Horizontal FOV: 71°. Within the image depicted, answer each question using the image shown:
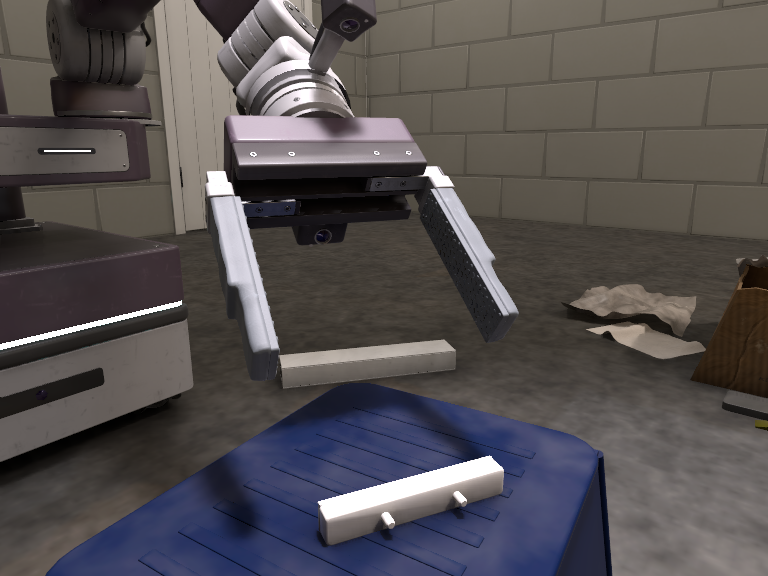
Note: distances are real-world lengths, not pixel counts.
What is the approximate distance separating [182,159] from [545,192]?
1.739 metres

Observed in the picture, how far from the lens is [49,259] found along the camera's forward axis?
2.078 feet

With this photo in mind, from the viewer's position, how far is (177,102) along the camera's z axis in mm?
2332

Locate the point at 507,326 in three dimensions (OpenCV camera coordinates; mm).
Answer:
(63, 20, 276)

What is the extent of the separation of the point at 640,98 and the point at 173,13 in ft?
6.685

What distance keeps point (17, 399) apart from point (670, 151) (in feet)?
8.175

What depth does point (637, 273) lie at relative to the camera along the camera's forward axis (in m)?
1.633

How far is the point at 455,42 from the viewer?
2.842 meters

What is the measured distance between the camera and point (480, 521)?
24.8cm

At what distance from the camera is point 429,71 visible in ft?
9.746

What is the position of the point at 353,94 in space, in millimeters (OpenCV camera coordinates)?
(-181, -1146, 3182)

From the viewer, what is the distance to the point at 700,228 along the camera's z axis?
2312 millimetres

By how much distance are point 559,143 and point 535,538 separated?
8.623 feet

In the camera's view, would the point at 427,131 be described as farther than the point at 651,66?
Yes

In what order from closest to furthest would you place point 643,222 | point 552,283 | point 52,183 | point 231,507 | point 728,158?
point 231,507, point 52,183, point 552,283, point 728,158, point 643,222

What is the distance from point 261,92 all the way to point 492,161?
264.5cm

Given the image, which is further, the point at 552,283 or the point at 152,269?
the point at 552,283

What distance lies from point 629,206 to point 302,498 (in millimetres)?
2543

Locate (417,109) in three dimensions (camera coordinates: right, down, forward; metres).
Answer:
(0.191, -1.019, 3.067)

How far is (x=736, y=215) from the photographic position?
2.222 m

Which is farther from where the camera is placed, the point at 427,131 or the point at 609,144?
the point at 427,131

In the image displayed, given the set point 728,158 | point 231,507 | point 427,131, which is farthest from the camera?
point 427,131

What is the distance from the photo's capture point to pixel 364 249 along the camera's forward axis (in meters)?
2.037
